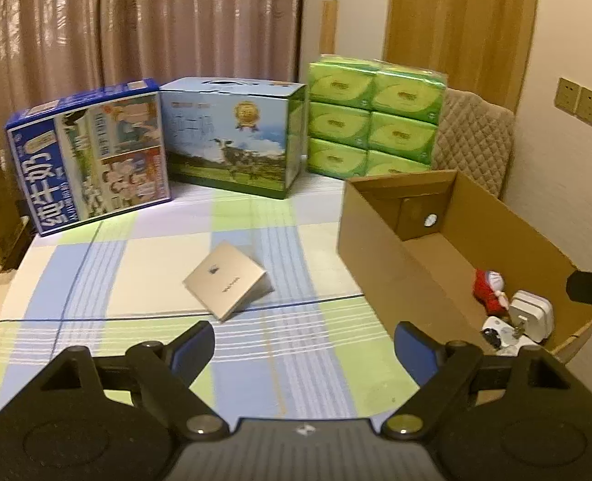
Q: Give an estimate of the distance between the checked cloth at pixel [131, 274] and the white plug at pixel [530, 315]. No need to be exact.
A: Close to 0.55 m.
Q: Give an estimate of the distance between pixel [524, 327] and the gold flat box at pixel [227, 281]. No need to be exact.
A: Close to 0.40 m.
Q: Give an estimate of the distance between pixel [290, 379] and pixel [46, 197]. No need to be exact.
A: Close to 0.50 m.
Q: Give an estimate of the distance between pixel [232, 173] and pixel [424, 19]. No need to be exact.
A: Close to 0.58 m.
